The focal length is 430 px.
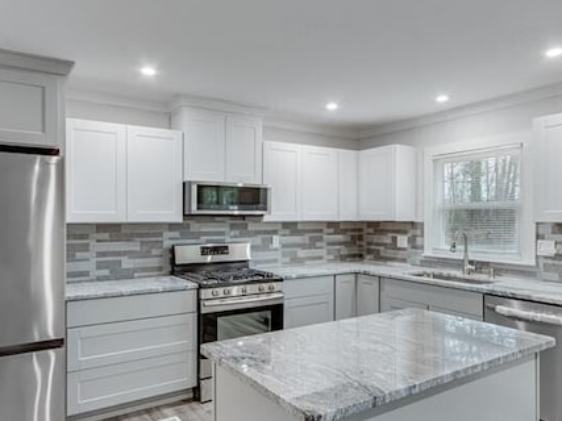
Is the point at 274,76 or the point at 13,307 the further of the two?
the point at 274,76

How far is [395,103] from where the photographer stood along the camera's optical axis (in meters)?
3.97

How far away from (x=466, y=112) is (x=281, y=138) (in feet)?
6.01

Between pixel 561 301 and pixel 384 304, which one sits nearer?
pixel 561 301

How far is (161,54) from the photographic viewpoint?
106 inches

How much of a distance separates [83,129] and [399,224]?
3319 millimetres

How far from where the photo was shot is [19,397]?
241 cm

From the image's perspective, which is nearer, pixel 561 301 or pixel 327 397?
pixel 327 397

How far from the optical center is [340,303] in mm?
4249

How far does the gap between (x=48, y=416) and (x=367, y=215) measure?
346 cm

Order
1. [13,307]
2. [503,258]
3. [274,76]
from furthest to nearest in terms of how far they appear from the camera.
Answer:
[503,258]
[274,76]
[13,307]

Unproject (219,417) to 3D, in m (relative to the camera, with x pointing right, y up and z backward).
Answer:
(-0.25, -0.85, -1.72)

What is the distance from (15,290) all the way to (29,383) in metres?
0.57

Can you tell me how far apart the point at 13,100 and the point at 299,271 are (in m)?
2.70

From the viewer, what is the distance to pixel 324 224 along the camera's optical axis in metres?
4.98

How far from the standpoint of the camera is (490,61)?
9.51ft

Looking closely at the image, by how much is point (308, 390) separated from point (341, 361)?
31cm

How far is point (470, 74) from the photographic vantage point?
316 centimetres

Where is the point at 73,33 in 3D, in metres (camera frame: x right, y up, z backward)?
(-1.15, 0.97, -2.36)

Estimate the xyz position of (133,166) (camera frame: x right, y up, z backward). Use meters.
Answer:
(-1.18, 0.35, -3.40)

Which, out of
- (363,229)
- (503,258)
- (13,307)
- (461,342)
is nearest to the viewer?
(461,342)

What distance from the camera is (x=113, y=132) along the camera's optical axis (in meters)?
3.31

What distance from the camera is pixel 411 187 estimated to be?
4.57m
